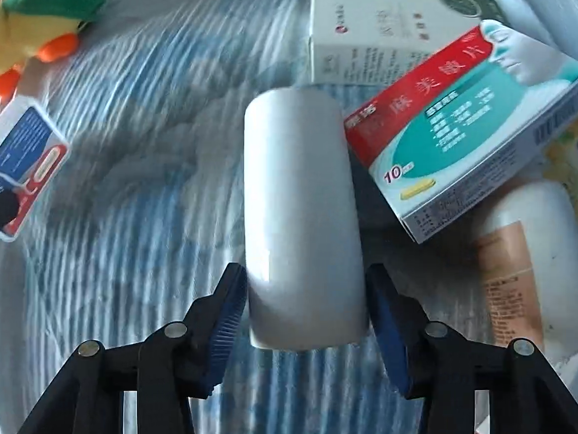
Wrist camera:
Q1. If the white bottle near (541,249) swapped spots with whatever lies at the centre of the frame, would the white bottle near (541,249) head right or left?
(A) right
(B) left
A1. B

Q2. To spot the white carton near (377,31) near the beginning of an edge-to-edge sweep of the photo, should the sweep begin at the right or left edge?
(A) right
(B) left
A2. A

Q3. From the camera's view, is it untrue that the white bottle near (541,249) is not to the left of the white cylinder near (302,215)?
(A) yes
(B) no
A3. B

Q4. Which side of the image is free of the red-and-teal medicine box near (466,130), left or right?
(A) left
(B) right
A4. A

